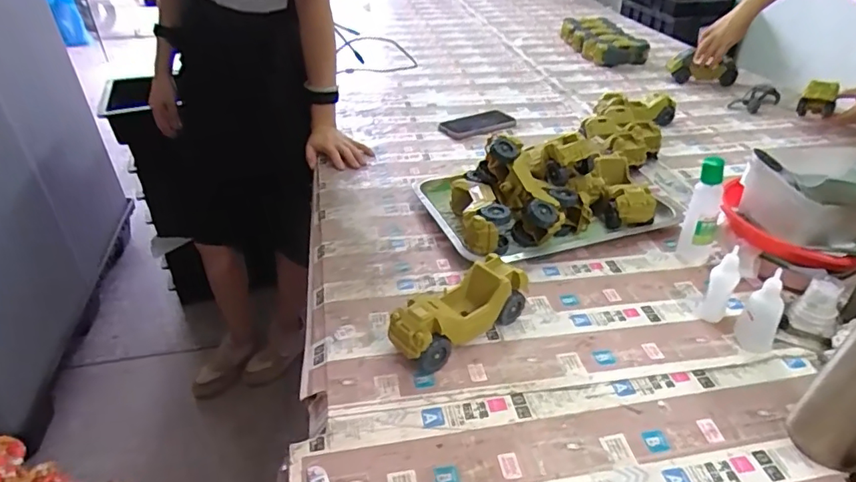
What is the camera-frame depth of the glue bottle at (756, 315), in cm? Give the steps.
Edges: (778, 268), (749, 352)
Actual size across the view ≈ 9.1 cm
Size in the image = √((778 - 749)² + (352 - 268)²) = 89 px
Focal length ≈ 520 px
Depth = focal length · actual size / size in the image = 520 · 9.1 / 89 = 53.2 cm
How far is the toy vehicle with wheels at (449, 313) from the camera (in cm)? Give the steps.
Edges: (398, 351), (524, 272)
Actual size across the view ≈ 16.0 cm
Size in the image = √((524 - 398)² + (351 - 272)²) = 149 px
Depth = focal length · actual size / size in the image = 520 · 16.0 / 149 = 55.8 cm
